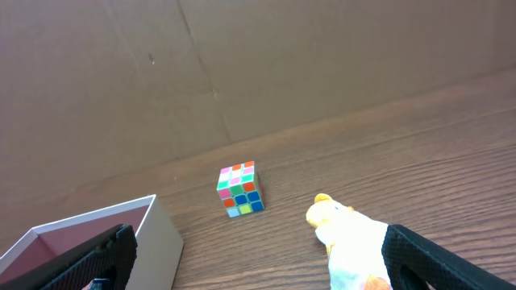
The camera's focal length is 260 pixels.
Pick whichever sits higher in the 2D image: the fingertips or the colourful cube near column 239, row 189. the colourful cube near column 239, row 189
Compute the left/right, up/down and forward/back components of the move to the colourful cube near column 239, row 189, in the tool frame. 2.4 centimeters left; 14.5 centimeters down; 24.3 centimeters forward
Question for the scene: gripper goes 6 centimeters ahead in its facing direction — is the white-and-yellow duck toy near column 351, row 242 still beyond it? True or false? true
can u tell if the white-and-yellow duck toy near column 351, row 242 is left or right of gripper right
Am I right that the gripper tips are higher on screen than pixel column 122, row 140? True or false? false
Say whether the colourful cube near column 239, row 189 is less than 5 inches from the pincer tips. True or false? false
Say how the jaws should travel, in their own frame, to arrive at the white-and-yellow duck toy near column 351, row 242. 8.5 centimeters right; 10.7 centimeters down; 10.5 centimeters forward
